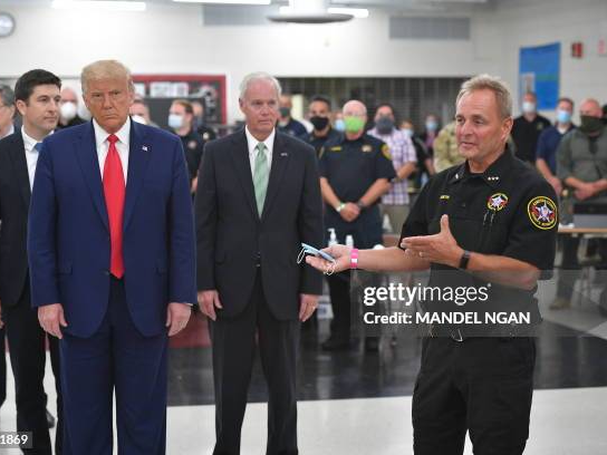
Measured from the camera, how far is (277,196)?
159 inches

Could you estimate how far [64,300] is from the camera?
3244 mm

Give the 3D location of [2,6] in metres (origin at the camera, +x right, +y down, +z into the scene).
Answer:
(-4.90, -3.61, 15.91)

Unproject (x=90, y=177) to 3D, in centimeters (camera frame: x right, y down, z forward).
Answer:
(-70, -16, 320)

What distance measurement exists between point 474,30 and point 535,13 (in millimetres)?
1370

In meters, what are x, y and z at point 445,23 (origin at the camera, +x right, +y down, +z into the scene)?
(2.61, -3.73, 18.01)

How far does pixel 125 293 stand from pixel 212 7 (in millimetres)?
14300

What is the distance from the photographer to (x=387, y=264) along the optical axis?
2854mm

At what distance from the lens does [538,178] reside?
2.67 m

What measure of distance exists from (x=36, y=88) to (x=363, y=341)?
3.57 metres

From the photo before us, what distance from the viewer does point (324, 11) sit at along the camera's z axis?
29.5 ft

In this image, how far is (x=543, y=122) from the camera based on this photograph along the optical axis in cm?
1231

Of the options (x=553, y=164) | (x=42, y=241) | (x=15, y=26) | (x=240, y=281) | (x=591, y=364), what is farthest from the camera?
(x=15, y=26)

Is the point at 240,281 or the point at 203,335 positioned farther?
the point at 203,335

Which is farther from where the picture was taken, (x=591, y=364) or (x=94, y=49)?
(x=94, y=49)

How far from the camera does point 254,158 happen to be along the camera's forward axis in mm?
4107

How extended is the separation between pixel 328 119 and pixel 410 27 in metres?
10.6

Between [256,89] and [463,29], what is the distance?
14752 millimetres

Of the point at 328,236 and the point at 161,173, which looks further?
the point at 328,236

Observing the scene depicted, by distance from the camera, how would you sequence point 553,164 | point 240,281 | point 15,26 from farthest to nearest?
point 15,26, point 553,164, point 240,281

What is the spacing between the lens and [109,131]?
3.27m

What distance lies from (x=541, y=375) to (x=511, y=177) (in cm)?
364

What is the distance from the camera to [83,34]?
1632 cm
